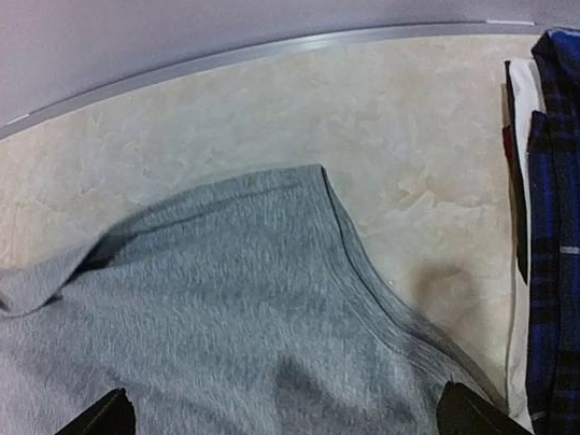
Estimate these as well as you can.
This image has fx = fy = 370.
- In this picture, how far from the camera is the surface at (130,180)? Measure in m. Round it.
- approximately 0.26 metres
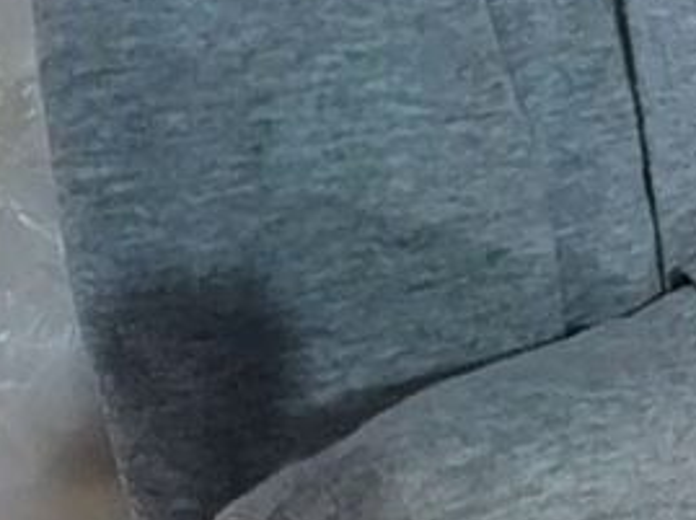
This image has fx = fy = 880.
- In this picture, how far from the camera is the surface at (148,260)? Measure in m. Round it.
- approximately 0.16 metres
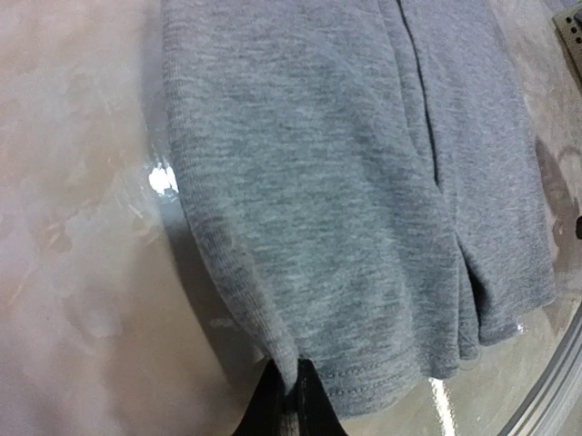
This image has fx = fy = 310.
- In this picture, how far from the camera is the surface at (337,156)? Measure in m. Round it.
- approximately 0.11 metres
